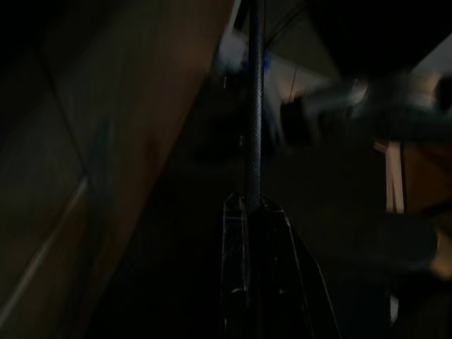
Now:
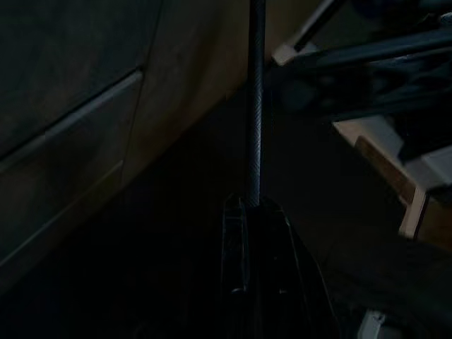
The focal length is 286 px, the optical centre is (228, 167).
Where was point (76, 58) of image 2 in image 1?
[22, 227]
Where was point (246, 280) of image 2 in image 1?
on the gripper
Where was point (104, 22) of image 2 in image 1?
[30, 196]
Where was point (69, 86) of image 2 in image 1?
[27, 242]
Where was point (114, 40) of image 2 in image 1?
[44, 195]
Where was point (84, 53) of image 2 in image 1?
[26, 220]
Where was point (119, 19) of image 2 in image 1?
[41, 185]
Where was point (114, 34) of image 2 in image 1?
[42, 193]
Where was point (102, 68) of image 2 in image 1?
[47, 213]
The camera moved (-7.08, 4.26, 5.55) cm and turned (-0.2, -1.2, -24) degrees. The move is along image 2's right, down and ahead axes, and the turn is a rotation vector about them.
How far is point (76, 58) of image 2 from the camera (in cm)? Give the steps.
In image 1: (22, 227)
Lens distortion: small
Without the rotation = (22, 227) rotated by (0.2, 1.2, 24) degrees = (25, 139)
Disparity in y = 139 - 58 = 81 px
Pixels from centre = 139 - 167 = -28 px
Depth = (focal length * move down - pixels from centre * move ahead) / disparity = (286 * 4.26 - (-28) * 5.55) / 81 = (1218.36 - (-155.4)) / 81 = 1373.76 / 81 = 17.0 cm
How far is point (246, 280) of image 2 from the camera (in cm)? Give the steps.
In image 1: it moves with the camera, so can't triangulate
Estimated depth ~ 6.9 cm
